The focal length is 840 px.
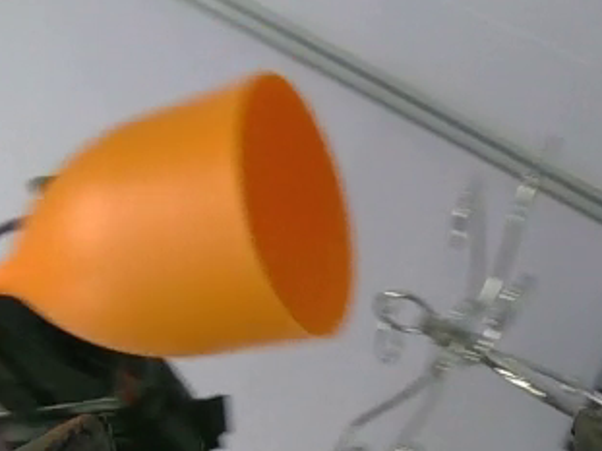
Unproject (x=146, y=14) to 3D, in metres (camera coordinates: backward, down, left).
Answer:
(-1.054, -0.251, 0.185)

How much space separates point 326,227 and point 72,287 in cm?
7.6

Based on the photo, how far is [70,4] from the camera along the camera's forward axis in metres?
1.04

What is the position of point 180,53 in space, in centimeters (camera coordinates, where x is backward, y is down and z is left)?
(-105.0, -20.5, 14.3)

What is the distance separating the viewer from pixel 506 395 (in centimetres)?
100.9

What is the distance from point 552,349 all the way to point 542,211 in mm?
179

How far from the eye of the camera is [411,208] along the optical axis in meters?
1.05

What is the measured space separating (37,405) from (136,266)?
19.6cm

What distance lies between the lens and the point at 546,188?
3.529 feet

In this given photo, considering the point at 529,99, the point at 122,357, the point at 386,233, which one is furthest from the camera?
the point at 386,233

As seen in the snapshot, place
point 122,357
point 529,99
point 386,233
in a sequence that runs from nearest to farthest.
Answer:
point 122,357 → point 529,99 → point 386,233

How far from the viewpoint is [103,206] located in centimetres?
23.7

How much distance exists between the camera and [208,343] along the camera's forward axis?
0.801 feet

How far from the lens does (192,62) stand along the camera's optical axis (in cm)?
105.0

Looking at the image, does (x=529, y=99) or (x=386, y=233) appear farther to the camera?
(x=386, y=233)

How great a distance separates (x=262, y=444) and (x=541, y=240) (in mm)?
438

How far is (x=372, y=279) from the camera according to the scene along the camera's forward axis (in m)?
1.02

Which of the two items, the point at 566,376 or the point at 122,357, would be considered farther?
the point at 566,376

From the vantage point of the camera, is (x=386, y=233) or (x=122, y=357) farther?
(x=386, y=233)

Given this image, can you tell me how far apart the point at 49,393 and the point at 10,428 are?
5.9 cm

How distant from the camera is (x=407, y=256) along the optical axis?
103.3 centimetres

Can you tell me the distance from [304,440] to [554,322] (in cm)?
35.2

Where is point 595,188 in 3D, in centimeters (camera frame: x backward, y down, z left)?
(-106.4, -4.6, -37.8)
